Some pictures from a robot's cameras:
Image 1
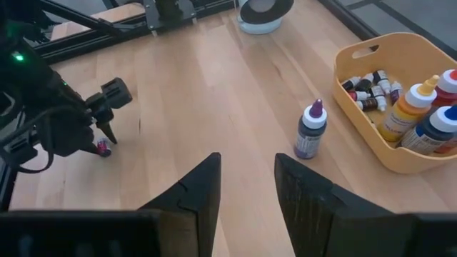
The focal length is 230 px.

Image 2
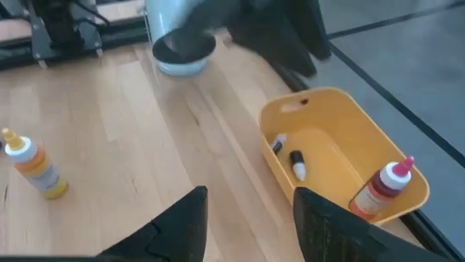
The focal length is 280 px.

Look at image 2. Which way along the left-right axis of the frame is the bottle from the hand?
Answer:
Left.
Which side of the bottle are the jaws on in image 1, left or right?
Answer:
Left.
